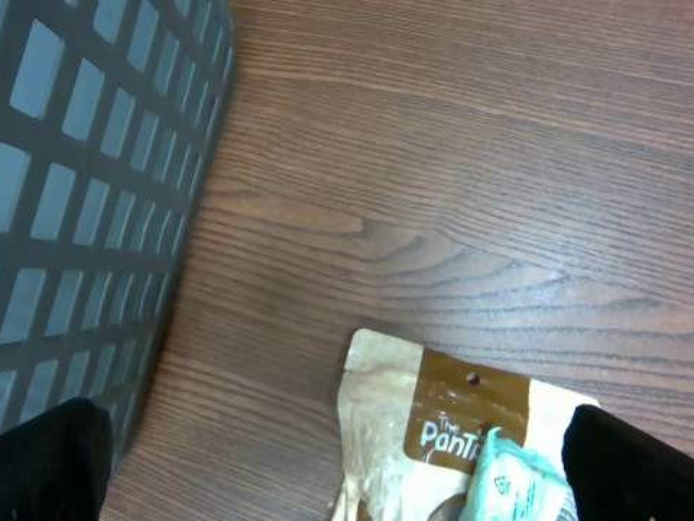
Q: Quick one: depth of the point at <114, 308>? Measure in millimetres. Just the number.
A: 218
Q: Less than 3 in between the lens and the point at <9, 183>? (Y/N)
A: N
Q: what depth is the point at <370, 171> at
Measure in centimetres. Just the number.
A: 31.2
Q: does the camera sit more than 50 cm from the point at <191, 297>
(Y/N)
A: N
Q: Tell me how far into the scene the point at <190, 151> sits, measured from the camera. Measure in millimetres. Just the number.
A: 258
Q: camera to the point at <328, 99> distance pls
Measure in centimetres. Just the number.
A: 31.8
